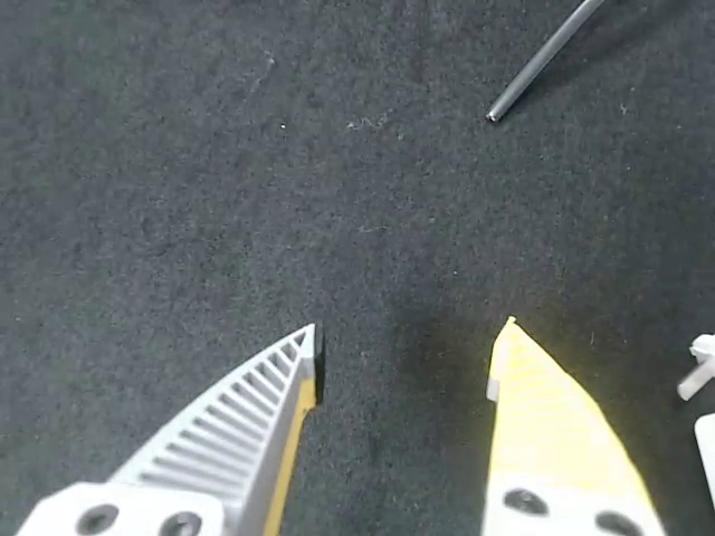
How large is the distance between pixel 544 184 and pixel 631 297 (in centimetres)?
4.4

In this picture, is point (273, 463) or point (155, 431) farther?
point (155, 431)

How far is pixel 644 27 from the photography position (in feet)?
0.545

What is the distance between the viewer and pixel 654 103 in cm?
16.4

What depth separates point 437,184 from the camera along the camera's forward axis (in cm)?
16.6

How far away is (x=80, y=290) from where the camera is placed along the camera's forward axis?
0.566ft

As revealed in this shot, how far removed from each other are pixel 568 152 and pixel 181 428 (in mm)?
140

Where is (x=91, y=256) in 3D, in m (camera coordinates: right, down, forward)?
(-0.086, -0.002, 0.173)

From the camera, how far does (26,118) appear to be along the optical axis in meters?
0.179

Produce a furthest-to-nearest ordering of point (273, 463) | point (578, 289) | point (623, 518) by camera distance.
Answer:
1. point (578, 289)
2. point (273, 463)
3. point (623, 518)

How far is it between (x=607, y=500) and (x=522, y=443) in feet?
0.057

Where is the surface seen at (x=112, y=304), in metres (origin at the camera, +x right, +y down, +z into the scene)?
(-0.078, 0.014, 0.171)

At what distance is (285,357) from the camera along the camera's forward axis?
0.372 ft

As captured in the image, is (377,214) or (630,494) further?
(377,214)

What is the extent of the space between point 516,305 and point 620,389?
0.040 meters

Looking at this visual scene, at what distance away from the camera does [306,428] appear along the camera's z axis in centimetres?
16.2

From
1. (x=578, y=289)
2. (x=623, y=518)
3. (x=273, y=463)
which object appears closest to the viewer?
(x=623, y=518)

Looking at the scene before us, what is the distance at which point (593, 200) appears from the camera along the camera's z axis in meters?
0.162

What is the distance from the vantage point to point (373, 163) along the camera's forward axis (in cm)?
16.8

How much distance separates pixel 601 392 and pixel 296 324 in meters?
0.097

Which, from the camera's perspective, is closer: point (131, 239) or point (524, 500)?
point (524, 500)

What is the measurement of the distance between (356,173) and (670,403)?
12.1 centimetres

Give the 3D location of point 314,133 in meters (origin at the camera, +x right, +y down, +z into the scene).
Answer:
(-0.010, -0.043, 0.171)
